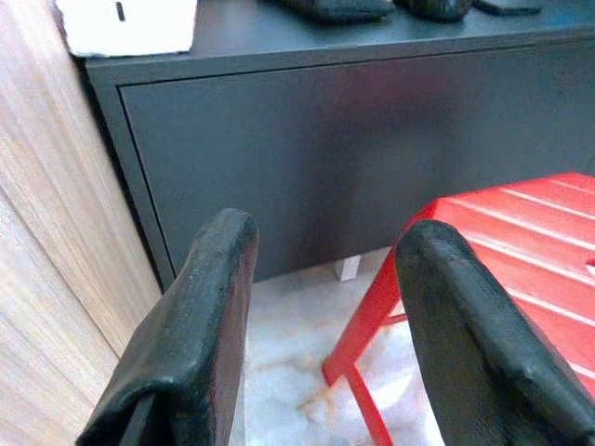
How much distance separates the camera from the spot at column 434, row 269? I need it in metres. Roughly 0.079 m.
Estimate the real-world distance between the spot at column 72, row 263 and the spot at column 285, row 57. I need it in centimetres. Roughly 25.2 cm.
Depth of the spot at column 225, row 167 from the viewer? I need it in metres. Roughly 0.414 m.
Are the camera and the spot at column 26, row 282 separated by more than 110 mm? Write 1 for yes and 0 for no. 1
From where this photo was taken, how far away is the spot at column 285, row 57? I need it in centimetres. Roughly 35.2 cm.
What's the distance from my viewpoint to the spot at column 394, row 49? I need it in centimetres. Roughly 39.0 cm.
